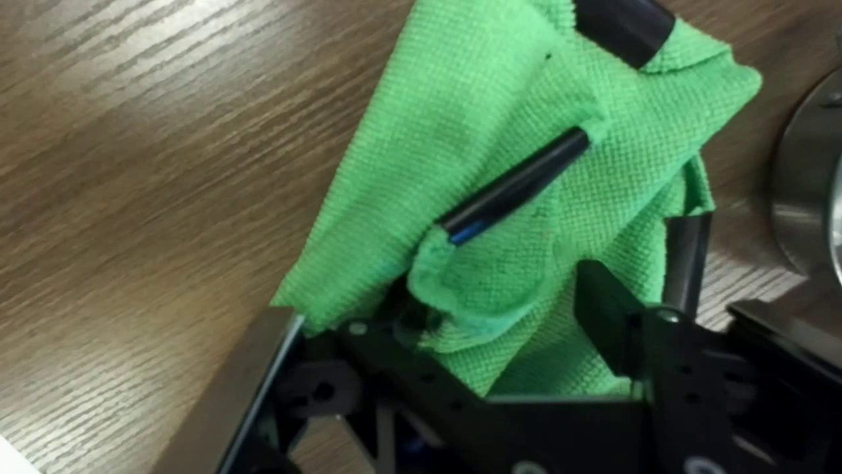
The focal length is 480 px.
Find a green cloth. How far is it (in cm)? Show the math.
Position in the image: (421, 132)
Edges: (364, 113), (665, 256)
Apparent span = sqrt((665 - 364)^2 + (256 - 113)^2) = 333 px
Actual span: about 10.4 cm
Depth = focal length * actual span / apparent span = 480 * 10.4 / 333 = 15.0 cm
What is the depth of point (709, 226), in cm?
15.6
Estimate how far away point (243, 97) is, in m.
0.145
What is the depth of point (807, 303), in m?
0.185
